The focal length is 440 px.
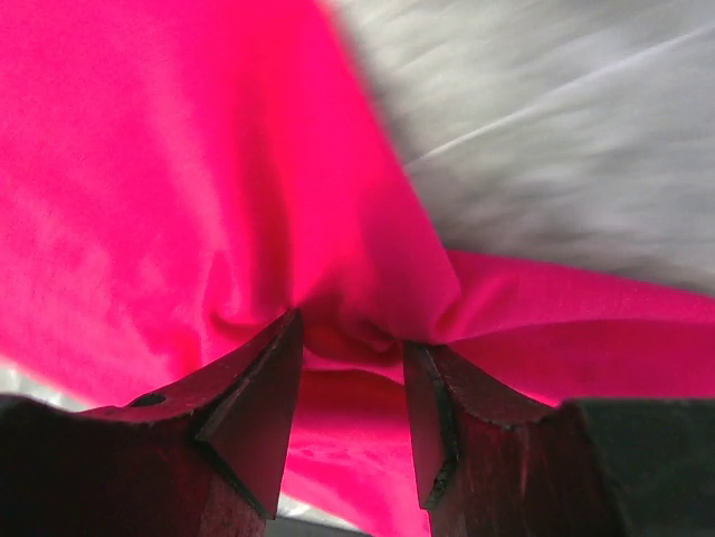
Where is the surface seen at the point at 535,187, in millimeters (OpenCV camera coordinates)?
(46, -21, 118)

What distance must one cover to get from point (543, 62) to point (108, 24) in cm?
11.0

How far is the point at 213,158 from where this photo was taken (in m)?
0.125

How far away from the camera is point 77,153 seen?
5.41 inches

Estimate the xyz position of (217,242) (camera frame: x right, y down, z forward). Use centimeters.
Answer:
(-4.8, -0.8, 14.1)

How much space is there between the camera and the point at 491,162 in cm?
11.6

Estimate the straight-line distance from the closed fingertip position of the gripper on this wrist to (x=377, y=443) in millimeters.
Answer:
52

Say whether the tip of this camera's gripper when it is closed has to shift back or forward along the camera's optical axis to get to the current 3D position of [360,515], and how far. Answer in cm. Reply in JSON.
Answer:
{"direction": "forward", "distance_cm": 5.8}

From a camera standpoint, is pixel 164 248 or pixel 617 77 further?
pixel 164 248

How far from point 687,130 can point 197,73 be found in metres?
0.123

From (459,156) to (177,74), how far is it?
0.079 meters

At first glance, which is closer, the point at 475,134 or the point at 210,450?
the point at 210,450

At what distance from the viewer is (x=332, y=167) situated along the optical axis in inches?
4.75

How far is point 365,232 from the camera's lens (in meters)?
0.127

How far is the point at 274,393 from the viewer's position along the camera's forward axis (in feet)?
0.350

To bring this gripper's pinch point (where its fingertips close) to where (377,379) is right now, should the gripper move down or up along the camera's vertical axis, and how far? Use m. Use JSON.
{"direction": "down", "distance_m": 0.023}

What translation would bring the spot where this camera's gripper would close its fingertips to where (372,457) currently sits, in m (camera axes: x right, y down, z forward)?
(0.008, 0.061, 0.033)

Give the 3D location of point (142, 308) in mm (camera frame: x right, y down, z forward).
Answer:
(-85, 16, 165)

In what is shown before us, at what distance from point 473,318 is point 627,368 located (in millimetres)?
53

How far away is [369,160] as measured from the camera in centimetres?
11.8

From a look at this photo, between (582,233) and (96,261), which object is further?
(96,261)

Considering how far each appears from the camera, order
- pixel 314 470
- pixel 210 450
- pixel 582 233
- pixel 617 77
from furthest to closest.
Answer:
pixel 314 470 → pixel 582 233 → pixel 617 77 → pixel 210 450

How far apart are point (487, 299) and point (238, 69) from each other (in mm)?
93

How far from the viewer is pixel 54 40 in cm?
11.8

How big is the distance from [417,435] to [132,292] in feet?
0.390

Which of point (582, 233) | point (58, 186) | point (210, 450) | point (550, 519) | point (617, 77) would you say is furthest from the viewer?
point (58, 186)

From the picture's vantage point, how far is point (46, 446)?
3.7 cm
